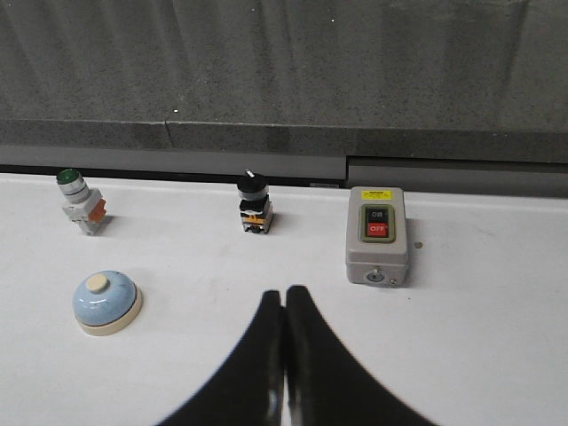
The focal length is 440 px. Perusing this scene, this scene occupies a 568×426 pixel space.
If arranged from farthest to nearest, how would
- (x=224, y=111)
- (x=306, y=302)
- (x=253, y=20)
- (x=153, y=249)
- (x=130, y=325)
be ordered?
(x=253, y=20) > (x=224, y=111) > (x=153, y=249) > (x=130, y=325) > (x=306, y=302)

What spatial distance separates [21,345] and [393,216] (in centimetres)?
38.0

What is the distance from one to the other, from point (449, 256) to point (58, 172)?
0.537 meters

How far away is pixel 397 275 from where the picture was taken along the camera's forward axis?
1.384ft

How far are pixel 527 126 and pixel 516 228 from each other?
0.360 ft

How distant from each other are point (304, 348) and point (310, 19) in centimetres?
77.5

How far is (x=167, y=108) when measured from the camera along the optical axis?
1.833 ft

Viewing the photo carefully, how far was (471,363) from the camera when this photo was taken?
369 millimetres

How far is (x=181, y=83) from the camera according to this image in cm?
61.1

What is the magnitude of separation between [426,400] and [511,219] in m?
0.244

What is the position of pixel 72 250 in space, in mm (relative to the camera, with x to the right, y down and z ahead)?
(-244, 56, 514)

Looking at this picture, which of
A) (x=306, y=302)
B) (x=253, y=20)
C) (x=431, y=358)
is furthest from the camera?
(x=253, y=20)

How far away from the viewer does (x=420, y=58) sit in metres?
0.616

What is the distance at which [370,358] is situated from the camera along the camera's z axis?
0.381 meters

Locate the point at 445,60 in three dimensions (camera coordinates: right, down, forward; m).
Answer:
(0.224, -0.194, 0.603)

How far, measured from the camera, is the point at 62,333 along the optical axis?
427mm

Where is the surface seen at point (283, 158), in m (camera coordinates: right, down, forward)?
(0.003, -0.056, 0.554)

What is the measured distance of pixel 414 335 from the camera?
39.3 cm

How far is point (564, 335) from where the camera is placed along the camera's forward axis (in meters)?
0.382

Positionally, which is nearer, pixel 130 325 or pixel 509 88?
pixel 130 325

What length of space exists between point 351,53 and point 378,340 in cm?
42.8

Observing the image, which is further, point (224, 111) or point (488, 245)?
point (224, 111)

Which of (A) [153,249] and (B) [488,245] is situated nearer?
(B) [488,245]
